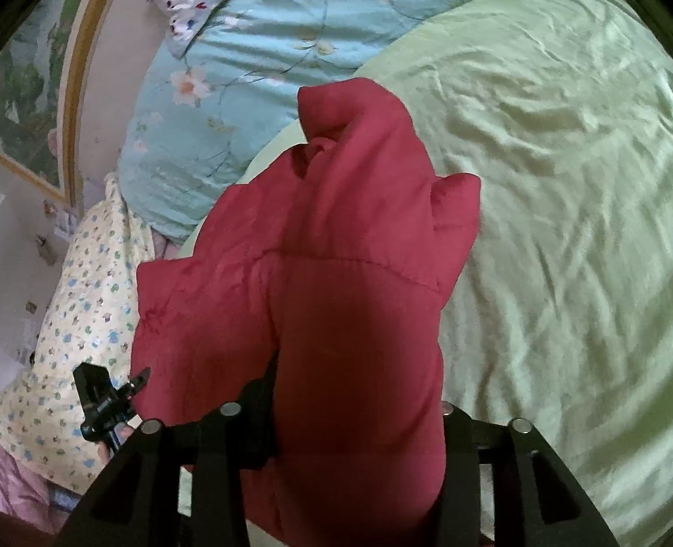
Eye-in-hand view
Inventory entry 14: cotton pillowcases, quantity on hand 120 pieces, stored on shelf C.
Q: Of the spot at (445, 153) and the light blue floral quilt at pixel (220, 102), which lies nearer to the camera?
A: spot at (445, 153)
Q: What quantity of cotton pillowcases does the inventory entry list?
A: The entry lists 120 pieces.
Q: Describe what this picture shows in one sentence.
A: A gripper is at a bunched-up red cloth lying on a bed with a pale green sheet, with floral and patterned bedding and a framed picture behind it.
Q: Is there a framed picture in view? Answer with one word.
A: Yes
